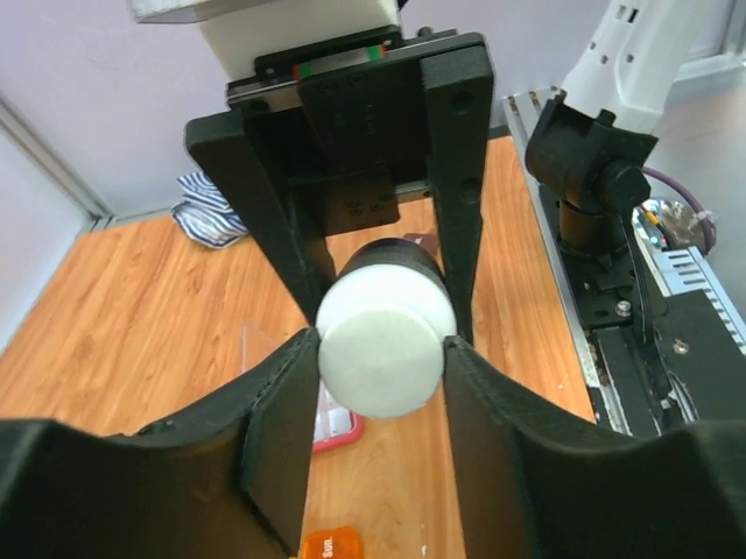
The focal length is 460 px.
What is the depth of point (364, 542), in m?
0.335
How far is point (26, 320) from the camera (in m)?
0.643
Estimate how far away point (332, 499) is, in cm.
36.2
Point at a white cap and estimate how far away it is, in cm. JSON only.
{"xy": [385, 320], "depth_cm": 13.5}
